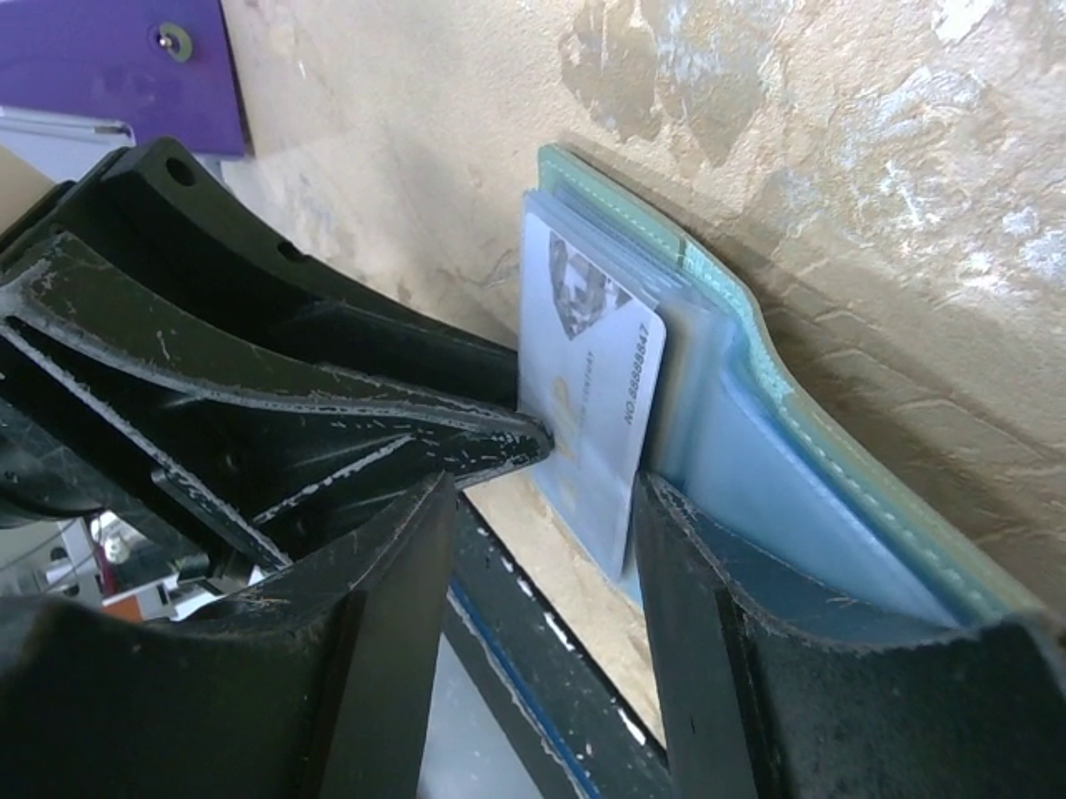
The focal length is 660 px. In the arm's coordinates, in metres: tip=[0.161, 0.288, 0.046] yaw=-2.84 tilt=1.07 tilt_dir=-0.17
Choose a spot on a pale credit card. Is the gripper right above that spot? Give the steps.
Pale credit card: pixel (590, 340)
Where the gripper would land: (610, 464)
Error right in the picture ≈ -0.007 m
Error up in the picture ≈ 0.029 m
Picture right, in the arm's axes = (cos(yaw), sin(yaw)) = (cos(-2.84), sin(-2.84)) = (-0.955, -0.297)
Picture up, in the arm's axes = (-sin(yaw), cos(yaw)) = (0.297, -0.955)
Move = error right * picture right + error up * picture up = -0.007 * (-0.955, -0.297) + 0.029 * (0.297, -0.955) = (0.015, -0.026) m
Target = tip + move = (0.161, 0.288) + (0.015, -0.026) = (0.176, 0.262) m
Distance to move = sqrt(0.015^2 + (-0.026)^2) = 0.030 m
Lined up (within 0.02 m)? 0.030 >= 0.02, so no
